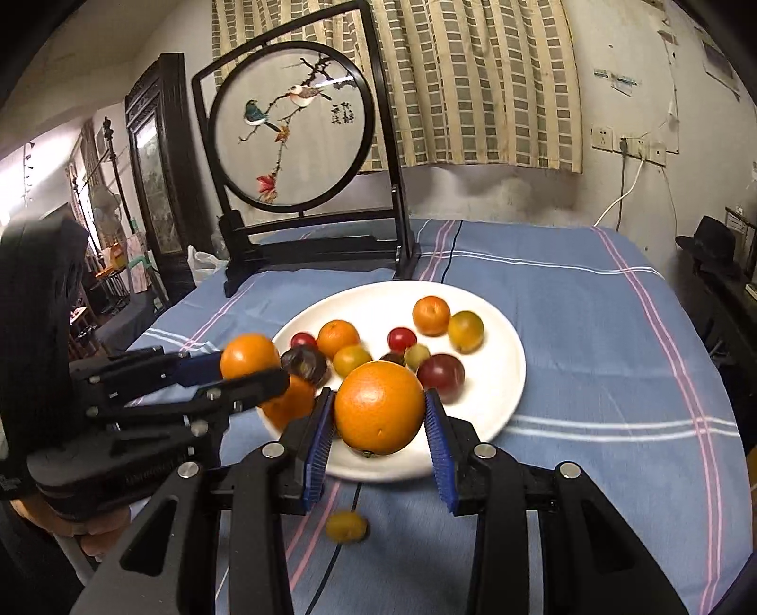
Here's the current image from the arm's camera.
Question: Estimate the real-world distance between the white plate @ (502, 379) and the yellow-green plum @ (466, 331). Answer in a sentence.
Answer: It's about 6.1 centimetres.

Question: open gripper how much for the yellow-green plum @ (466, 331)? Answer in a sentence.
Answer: It measures about 3.9 centimetres.

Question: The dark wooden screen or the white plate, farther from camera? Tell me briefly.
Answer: Farther: the dark wooden screen

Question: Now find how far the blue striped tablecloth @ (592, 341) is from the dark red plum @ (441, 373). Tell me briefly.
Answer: Approximately 19.9 centimetres.

